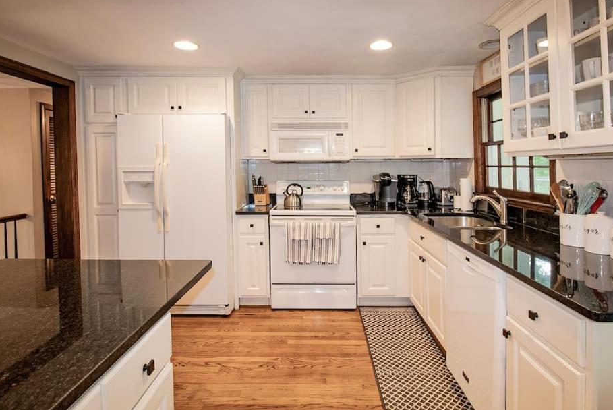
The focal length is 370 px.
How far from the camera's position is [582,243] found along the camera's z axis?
5.59 feet

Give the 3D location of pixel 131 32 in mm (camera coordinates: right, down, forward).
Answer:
(-1162, -1143, 2437)

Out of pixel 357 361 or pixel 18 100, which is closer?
pixel 357 361

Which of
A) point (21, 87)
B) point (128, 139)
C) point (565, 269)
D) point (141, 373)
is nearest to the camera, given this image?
point (141, 373)

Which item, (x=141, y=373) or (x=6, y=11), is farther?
(x=6, y=11)

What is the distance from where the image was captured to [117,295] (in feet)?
3.84

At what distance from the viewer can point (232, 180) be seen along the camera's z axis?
131 inches

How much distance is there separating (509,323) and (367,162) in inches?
101

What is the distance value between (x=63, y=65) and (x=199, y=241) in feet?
6.14

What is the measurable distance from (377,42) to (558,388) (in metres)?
2.31

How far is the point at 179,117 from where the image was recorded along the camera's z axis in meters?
3.09

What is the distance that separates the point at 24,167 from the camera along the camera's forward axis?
13.7ft

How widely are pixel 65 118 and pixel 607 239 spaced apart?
3895mm

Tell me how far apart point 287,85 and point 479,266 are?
2509 mm

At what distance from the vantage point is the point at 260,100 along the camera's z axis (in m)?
3.53

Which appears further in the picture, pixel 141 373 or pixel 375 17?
pixel 375 17

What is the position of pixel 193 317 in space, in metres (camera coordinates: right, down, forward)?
(-1.00, 0.99, 3.27)

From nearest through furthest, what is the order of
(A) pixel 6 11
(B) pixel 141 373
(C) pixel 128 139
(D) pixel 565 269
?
(B) pixel 141 373, (D) pixel 565 269, (A) pixel 6 11, (C) pixel 128 139

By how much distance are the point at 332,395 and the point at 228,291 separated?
4.77 feet

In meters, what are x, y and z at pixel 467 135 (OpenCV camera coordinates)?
(1.46, -0.63, 3.33)

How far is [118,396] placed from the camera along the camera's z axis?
0.86 metres

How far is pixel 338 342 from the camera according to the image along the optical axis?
2.74 meters

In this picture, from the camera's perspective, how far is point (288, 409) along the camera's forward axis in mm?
2004
